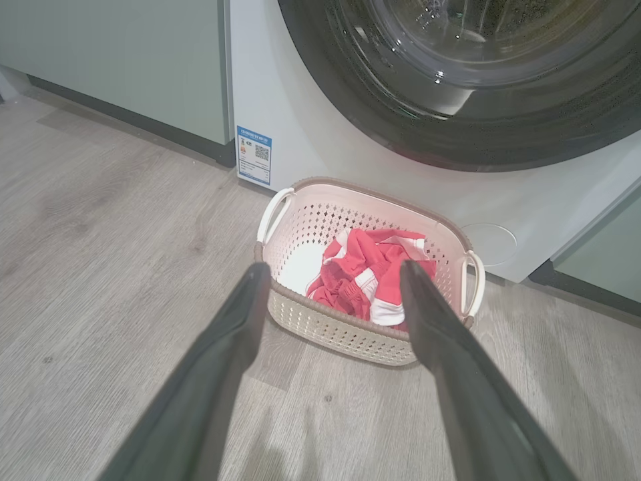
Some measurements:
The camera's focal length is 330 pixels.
Q1. What's the distance to the blue label sticker at (254, 155) from the camera position (centimetres)? Just the number.
A1. 64.6

Q2. At what distance from the camera does the white washing machine at (318, 133) appear (centimetres)? Just the number.
A2. 55.4

Q3. How far does the round service cap at (490, 242) lie from the point of view of this shot (centimetres)? Just the number.
A3. 57.8

Q4. which is nearer, the surface at (27, 23) or the surface at (575, 198)
A4. surface at (575, 198)

Q5. Where along the depth axis is the washing machine door at (505, 139), counting from the camera (centimetres)? Just the number.
A5. 40.7

Q6. How much further away from here is the surface at (174, 204) than the surface at (631, 21) (centimetres)? Just the number.
A6. 37.7

Q7. Which one is closer up, the surface at (528, 99) or the surface at (206, 311)?
A7. surface at (528, 99)

Q8. Camera-to-surface at (591, 300) range (centimetres)? Just the number.
A8. 66.0

